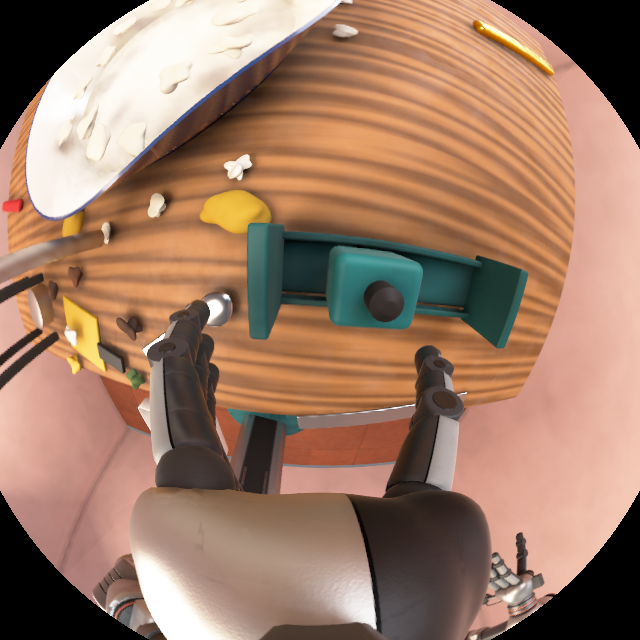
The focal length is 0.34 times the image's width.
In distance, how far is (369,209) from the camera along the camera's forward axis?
21.9 cm

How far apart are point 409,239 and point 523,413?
4.639ft

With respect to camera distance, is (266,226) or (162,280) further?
(162,280)

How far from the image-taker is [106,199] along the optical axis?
182mm

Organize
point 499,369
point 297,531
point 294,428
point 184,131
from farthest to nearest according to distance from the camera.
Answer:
point 294,428, point 499,369, point 184,131, point 297,531

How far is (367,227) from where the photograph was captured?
227 millimetres

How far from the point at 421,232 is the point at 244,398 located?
0.352m

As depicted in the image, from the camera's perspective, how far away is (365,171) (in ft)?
0.657

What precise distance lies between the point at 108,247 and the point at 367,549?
1.368 feet

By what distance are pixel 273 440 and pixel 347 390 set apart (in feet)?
2.440

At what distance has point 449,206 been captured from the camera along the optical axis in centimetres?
21.3

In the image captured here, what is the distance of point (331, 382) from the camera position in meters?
0.314

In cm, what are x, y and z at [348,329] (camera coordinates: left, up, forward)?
(-3.7, -1.2, 27.9)

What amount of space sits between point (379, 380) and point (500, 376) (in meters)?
0.285

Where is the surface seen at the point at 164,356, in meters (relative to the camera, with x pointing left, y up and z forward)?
(0.054, -0.013, 0.062)

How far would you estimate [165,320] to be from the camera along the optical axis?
0.267 meters

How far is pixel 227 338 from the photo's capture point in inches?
11.05

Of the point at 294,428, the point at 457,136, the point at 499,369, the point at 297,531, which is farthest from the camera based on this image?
the point at 294,428

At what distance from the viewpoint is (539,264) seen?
0.781 ft

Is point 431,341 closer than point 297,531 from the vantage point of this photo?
No

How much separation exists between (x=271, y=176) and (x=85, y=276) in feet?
1.261

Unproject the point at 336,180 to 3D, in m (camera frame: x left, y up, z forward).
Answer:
(-0.018, 0.152, 0.205)
